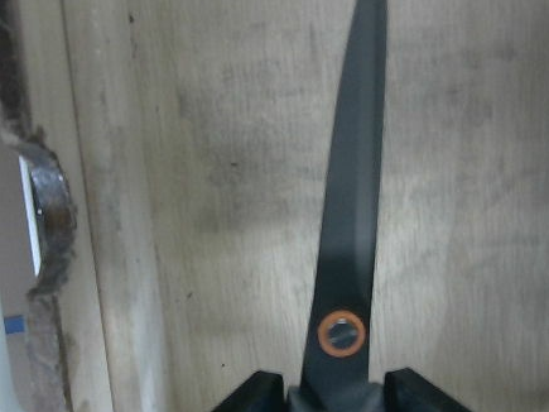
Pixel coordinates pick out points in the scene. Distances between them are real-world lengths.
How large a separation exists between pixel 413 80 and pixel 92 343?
0.132 meters

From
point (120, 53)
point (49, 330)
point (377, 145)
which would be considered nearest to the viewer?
point (377, 145)

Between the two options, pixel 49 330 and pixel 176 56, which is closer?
pixel 49 330

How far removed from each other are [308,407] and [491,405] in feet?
0.376

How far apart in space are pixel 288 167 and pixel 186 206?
38 mm

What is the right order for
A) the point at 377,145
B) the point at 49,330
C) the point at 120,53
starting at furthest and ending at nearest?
the point at 120,53 > the point at 49,330 > the point at 377,145

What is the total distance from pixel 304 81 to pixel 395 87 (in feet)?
0.101

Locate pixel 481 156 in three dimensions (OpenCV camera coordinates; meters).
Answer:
(0.071, -0.017, 0.200)

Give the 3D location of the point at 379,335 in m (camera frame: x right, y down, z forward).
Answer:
(0.038, 0.047, 0.208)

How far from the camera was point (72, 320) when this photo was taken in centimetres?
16.0

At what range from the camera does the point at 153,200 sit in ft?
0.668

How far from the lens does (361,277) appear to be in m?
0.128

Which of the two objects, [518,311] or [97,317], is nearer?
[97,317]

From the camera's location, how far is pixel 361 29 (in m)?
0.132

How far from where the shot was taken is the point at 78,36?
6.60 inches

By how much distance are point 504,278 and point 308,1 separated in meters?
0.118

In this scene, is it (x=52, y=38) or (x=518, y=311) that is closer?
(x=52, y=38)

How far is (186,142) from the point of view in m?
0.202

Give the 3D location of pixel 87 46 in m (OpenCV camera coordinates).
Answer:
(-0.054, -0.046, 0.172)

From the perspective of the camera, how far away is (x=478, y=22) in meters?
0.196

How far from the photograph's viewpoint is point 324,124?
0.664 feet

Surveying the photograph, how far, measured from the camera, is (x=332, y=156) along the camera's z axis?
130 mm
